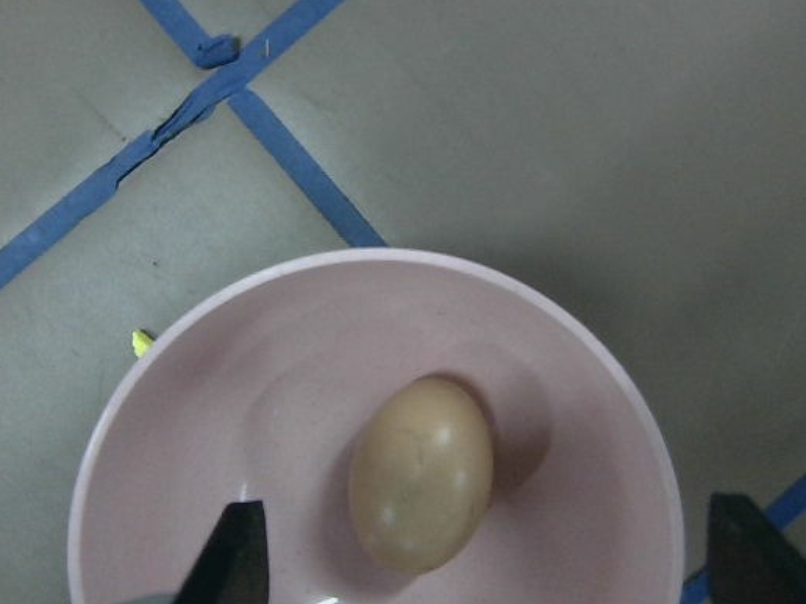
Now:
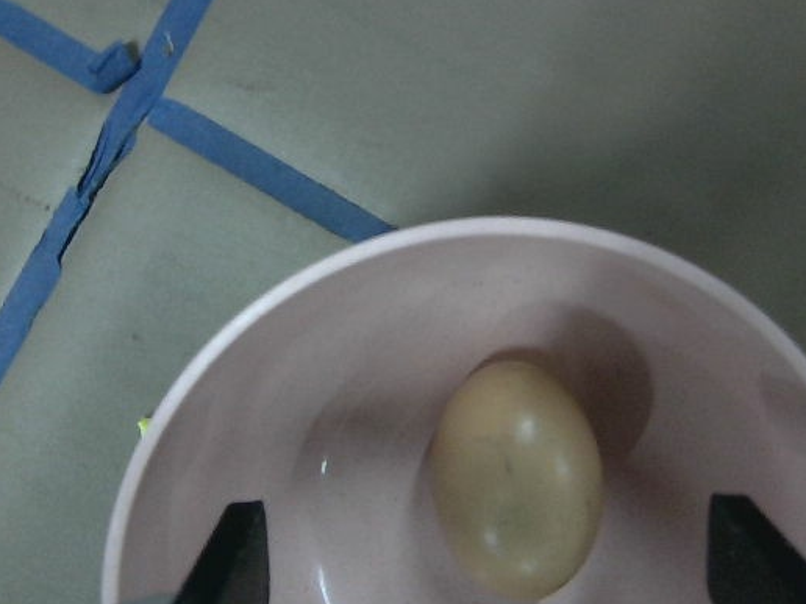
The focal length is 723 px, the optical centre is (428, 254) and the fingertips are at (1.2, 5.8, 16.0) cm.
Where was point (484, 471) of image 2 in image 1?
[400, 457]
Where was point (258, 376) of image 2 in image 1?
[247, 328]
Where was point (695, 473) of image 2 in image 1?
[563, 517]
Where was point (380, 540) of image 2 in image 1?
[294, 492]
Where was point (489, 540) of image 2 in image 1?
[387, 512]
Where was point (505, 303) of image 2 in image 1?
[458, 335]
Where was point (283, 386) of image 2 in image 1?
[263, 342]
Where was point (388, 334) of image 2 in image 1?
[359, 328]
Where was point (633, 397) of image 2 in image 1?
[533, 443]
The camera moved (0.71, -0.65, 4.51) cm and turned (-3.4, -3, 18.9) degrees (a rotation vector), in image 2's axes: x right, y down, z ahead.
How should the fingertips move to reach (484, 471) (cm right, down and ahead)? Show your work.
Same point in image 1: (400, 457)
Lens distortion: small
With the camera's turn undone = (400, 457) rotated by (3.4, 3, -18.9) degrees = (497, 404)
Parallax in y = 404 - 471 = -67 px
Pixels from centre = 404 - 254 = 150 px
Depth = (focal length · move down - pixels from centre · move ahead) / parallax = (723 · (-0.65) - 150 · 4.51) / (-67) = (-469.95 - 676.5) / (-67) = -1146.45 / (-67) = 17.1 cm
Right of the camera = (x - centre x) · depth / focal length = (484 - 428) · 17.1 / 723 = 1.3 cm
Down from the camera = (y - centre y) · depth / focal length = (471 - 254) · 17.1 / 723 = 5.1 cm
From the fingertips = (right, down, depth) - fingertips = (1.3, 5.1, 17.1) - (1.2, 5.8, 16.0) = (0.1, -0.7, 1.1) cm
Is that point where the fingertips would close? maybe
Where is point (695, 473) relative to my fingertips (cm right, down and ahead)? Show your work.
Same point in image 1: (563, 517)
Lens distortion: small
With the camera's turn undone = (563, 517) rotated by (3.4, 3, -18.9) degrees = (670, 410)
Parallax in y = 410 - 473 = -63 px
Pixels from centre = 410 - 254 = 156 px
Depth = (focal length · move down - pixels from centre · move ahead) / parallax = (723 · (-0.65) - 156 · 4.51) / (-63) = (-469.95 - 703.56) / (-63) = -1173.51 / (-63) = 18.6 cm
Right of the camera = (x - centre x) · depth / focal length = (695 - 428) · 18.6 / 723 = 6.9 cm
Down from the camera = (y - centre y) · depth / focal length = (473 - 254) · 18.6 / 723 = 5.6 cm
From the fingertips = (right, down, depth) - fingertips = (6.9, 5.6, 18.6) - (1.2, 5.8, 16.0) = (5.7, -0.2, 2.6) cm
Is that point where the fingertips would close? no
